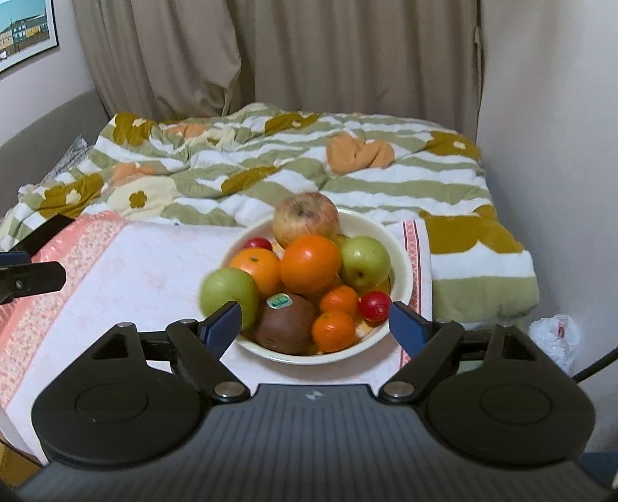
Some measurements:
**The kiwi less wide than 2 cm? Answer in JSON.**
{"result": false}

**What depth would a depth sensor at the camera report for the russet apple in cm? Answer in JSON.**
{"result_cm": 29.0}

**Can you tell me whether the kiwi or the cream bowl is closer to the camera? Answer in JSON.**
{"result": "kiwi"}

